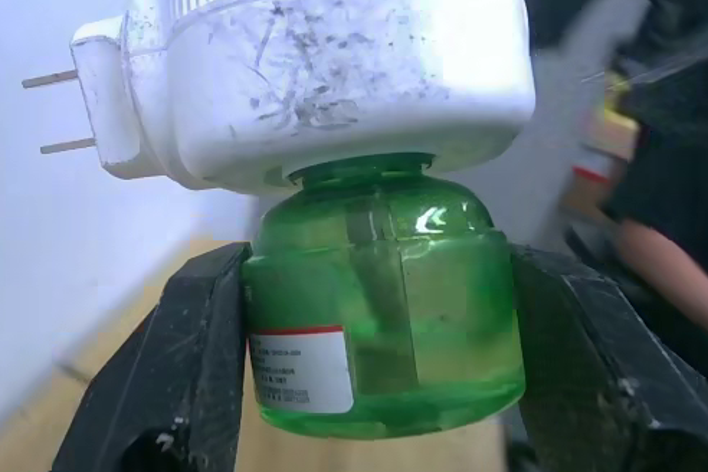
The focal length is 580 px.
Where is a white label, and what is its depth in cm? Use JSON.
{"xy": [297, 371], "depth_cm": 8.0}
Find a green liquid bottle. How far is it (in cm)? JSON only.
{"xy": [373, 302], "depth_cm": 7.7}
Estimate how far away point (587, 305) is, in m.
0.071
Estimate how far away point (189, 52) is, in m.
0.073
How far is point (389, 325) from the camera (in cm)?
7.7
